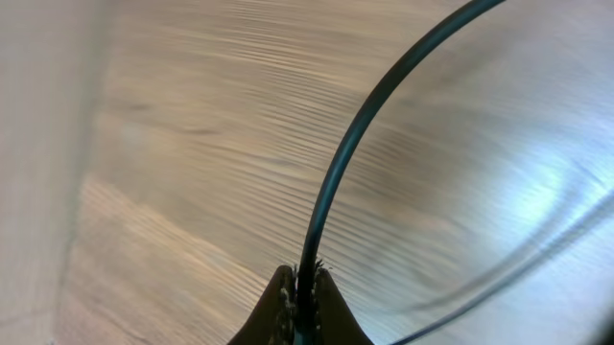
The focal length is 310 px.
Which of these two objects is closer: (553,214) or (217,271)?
(553,214)

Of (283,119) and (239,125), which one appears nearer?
(283,119)

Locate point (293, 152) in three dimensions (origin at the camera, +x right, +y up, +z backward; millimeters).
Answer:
(-14, 19, -292)

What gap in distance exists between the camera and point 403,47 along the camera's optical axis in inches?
9.60

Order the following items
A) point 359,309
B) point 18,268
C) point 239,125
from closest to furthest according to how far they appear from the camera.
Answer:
1. point 359,309
2. point 239,125
3. point 18,268

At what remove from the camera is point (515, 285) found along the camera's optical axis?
0.218 meters

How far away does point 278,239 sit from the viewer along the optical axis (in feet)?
0.997

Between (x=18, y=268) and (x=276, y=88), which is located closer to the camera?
(x=276, y=88)

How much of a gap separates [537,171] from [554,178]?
0.011 meters

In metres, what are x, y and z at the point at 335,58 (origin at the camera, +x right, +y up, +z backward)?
(0.024, 0.099, -0.270)

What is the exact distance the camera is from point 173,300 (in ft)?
1.234

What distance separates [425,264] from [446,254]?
0.71 inches

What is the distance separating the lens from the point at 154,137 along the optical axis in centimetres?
37.7

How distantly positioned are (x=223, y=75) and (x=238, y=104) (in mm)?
38

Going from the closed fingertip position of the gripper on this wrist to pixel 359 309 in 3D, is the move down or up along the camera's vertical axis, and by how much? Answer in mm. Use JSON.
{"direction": "down", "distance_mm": 85}

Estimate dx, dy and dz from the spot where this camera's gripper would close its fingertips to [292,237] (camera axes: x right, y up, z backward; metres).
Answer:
(-0.014, -0.028, -0.202)

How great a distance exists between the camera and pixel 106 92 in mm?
416

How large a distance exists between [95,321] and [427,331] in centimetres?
46.6

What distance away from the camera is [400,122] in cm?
24.8

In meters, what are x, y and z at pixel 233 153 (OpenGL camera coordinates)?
(-0.077, 0.020, -0.323)

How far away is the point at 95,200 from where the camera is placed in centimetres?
43.8

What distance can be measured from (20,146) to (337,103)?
16.17 inches

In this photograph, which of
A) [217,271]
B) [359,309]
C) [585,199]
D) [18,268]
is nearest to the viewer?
[585,199]

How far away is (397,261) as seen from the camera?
25.4 centimetres

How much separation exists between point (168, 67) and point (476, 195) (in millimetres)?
345

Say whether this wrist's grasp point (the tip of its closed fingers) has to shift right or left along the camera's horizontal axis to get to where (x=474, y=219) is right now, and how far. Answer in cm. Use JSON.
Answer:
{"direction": "right", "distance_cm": 12.3}

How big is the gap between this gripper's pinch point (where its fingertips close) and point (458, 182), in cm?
17.8
